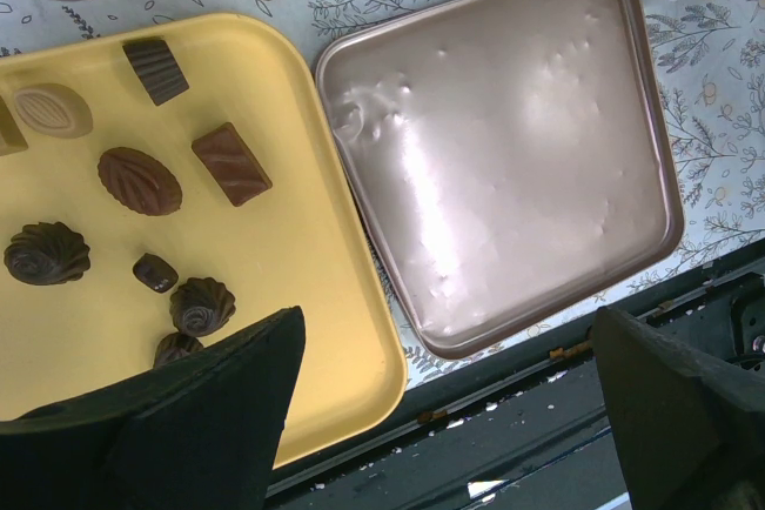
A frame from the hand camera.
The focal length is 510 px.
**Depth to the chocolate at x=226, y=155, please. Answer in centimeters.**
23.0 centimeters

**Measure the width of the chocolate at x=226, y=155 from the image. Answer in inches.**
0.8 inches

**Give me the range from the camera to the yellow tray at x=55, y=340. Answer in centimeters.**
23.7 centimeters

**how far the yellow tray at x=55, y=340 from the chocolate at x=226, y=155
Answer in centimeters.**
12.1 centimeters

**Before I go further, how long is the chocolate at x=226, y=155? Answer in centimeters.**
3.4 centimeters

